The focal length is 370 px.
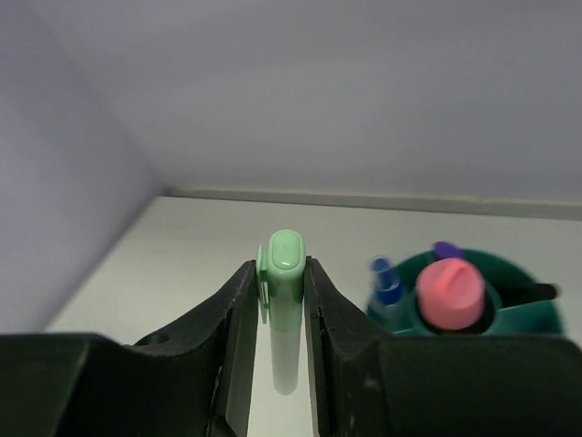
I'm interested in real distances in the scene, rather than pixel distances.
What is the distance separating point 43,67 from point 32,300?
15.02 inches

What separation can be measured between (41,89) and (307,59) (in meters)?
0.46

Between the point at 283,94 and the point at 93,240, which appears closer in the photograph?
the point at 283,94

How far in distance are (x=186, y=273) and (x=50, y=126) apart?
33.6cm

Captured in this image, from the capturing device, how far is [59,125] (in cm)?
62.7

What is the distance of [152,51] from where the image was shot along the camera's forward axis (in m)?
0.51

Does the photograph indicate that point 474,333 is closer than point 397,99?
Yes

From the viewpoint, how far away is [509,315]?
0.27 metres

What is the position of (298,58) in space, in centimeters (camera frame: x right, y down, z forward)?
(0.8, -18.7, 43.2)

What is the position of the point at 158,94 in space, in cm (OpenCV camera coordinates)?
(-20.2, -19.0, 56.5)

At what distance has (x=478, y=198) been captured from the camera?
18.91 inches

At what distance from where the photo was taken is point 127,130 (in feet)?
2.19

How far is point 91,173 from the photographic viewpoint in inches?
26.69

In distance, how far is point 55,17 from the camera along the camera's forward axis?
0.53 metres

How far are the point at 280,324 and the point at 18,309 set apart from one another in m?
0.63

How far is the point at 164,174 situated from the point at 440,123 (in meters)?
0.52

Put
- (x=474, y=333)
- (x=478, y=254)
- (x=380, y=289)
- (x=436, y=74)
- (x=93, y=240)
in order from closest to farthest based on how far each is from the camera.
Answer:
1. (x=474, y=333)
2. (x=380, y=289)
3. (x=478, y=254)
4. (x=436, y=74)
5. (x=93, y=240)

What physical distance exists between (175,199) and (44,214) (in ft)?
0.77

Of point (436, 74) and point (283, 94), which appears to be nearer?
point (436, 74)

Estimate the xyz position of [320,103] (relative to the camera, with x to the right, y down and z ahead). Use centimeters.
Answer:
(3.7, -14.5, 46.7)

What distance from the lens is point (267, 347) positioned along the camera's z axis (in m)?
0.45

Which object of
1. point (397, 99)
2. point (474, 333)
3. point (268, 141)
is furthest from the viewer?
point (268, 141)

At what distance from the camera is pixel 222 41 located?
1.490 ft
